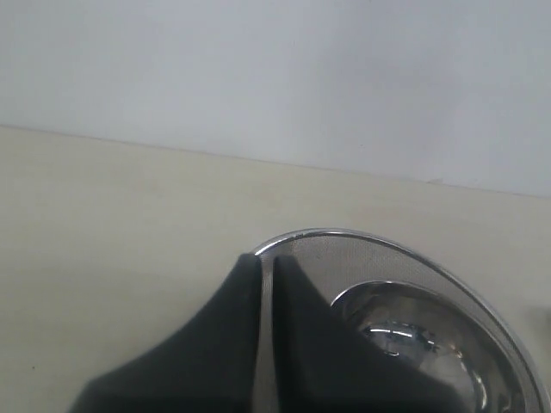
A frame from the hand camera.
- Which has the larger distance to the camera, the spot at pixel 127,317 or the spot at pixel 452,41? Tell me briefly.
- I think the spot at pixel 452,41.
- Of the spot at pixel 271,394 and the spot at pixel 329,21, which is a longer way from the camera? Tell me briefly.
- My answer is the spot at pixel 329,21.
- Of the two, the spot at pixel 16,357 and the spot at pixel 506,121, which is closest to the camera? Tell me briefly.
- The spot at pixel 16,357 is nearer.
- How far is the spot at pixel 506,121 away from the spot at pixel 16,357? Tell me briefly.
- Just about 614 mm.
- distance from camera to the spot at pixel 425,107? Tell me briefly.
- Roughly 572 mm from the viewpoint.
